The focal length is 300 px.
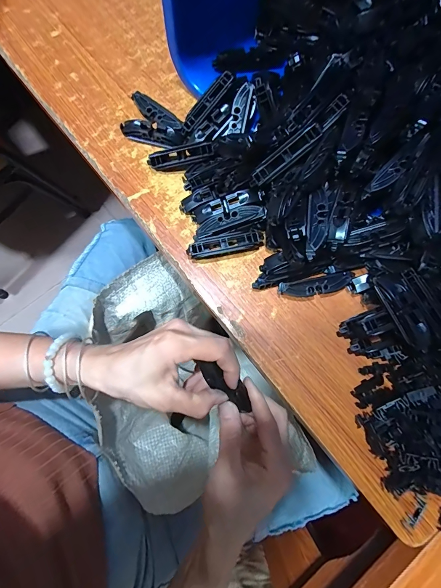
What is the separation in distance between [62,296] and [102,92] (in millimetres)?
292

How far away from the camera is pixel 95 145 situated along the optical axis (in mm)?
364

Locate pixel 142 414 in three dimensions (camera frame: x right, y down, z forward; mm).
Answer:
(-117, 181, 455)

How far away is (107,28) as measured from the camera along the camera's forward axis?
0.401 m

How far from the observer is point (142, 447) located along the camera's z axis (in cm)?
39.7

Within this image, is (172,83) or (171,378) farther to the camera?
(172,83)

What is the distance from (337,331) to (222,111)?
0.908 ft

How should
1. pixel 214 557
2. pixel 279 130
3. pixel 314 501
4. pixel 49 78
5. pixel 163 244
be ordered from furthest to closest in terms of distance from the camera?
pixel 314 501 → pixel 49 78 → pixel 163 244 → pixel 279 130 → pixel 214 557

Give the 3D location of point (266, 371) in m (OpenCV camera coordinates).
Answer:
(0.048, 0.080, 0.314)

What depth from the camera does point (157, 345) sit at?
22.7 centimetres

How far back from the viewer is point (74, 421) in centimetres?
36.8

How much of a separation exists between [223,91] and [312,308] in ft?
0.848

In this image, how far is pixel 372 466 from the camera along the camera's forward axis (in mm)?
296

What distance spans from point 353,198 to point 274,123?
0.108 meters

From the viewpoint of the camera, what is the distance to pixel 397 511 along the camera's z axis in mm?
289

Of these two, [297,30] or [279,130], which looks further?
[297,30]

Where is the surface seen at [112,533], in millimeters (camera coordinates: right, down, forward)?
(-116, 258, 326)

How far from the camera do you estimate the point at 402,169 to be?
0.915 ft

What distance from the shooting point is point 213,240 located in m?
0.326

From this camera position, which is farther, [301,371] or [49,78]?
[49,78]

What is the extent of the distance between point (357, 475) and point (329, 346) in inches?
4.87

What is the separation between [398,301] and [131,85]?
403mm

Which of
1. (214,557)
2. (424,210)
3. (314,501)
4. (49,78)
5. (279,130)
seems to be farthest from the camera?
(314,501)
